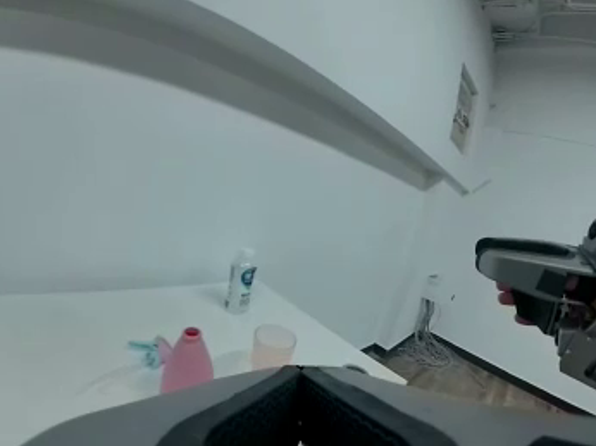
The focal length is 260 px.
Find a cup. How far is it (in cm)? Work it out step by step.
Location: (274, 346)
Edge pixels: (252, 346), (295, 346)
Size in pixels = 295 - 252 = 43 px
Real size ~ 7.7 cm
Distance = focal length * real size / size in pixels = 260 * 7.7 / 43 = 46.6 cm
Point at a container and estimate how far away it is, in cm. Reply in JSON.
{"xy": [188, 360], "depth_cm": 31.9}
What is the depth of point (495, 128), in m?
2.077
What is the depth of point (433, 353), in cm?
218.4
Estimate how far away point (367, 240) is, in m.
1.468
